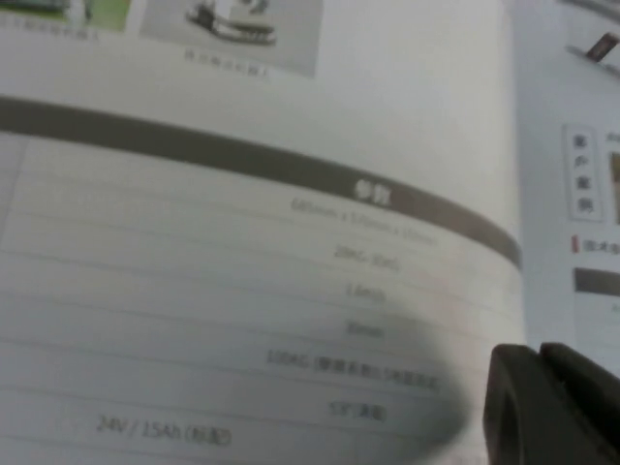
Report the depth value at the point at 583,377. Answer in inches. 3.8
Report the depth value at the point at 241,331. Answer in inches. 4.7
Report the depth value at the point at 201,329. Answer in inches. 4.6
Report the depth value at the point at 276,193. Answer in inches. 5.2
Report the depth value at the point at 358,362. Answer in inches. 4.9
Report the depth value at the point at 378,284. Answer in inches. 5.2
